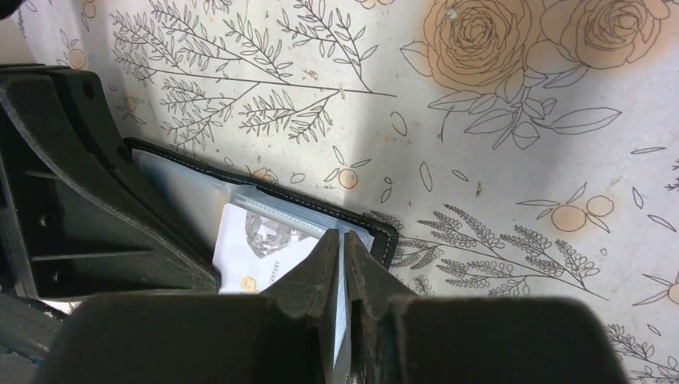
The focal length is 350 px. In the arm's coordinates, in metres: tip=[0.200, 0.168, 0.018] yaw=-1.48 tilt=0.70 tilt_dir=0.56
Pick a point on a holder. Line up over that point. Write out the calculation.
Holder: at (378, 229)
Spot straight below the gripper: (351, 227)
Offset right in the picture ≈ 0.012 m
Offset up in the picture ≈ 0.001 m
Picture right, in the arm's axes = (cos(yaw), sin(yaw)) = (cos(-1.48), sin(-1.48)) = (0.091, -0.996)
Picture up, in the arm's axes = (-sin(yaw), cos(yaw)) = (0.996, 0.091)
Move = offset right * picture right + offset up * picture up = 0.012 * (0.091, -0.996) + 0.001 * (0.996, 0.091) = (0.002, -0.012) m
Goal = tip + move = (0.200, 0.168) + (0.002, -0.012) = (0.202, 0.156) m
Length of the move = sqrt(0.002^2 + (-0.012)^2) = 0.012 m
Lined up before moving (within 0.02 m)? 0.012 < 0.02, so yes
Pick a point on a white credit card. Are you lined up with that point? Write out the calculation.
White credit card: at (259, 246)
Spot straight below the gripper: (351, 227)
Offset right in the picture ≈ -0.043 m
Offset up in the picture ≈ -0.010 m
Picture right, in the arm's axes = (cos(yaw), sin(yaw)) = (cos(-1.48), sin(-1.48)) = (0.091, -0.996)
Picture up, in the arm's axes = (-sin(yaw), cos(yaw)) = (0.996, 0.091)
Move = offset right * picture right + offset up * picture up = -0.043 * (0.091, -0.996) + (-0.010) * (0.996, 0.091) = (-0.014, 0.042) m
Goal = tip + move = (0.200, 0.168) + (-0.014, 0.042) = (0.186, 0.210) m
Length of the move = sqrt((-0.014)^2 + 0.042^2) = 0.044 m
Lined up (within 0.02 m)? 0.044 >= 0.02, so no
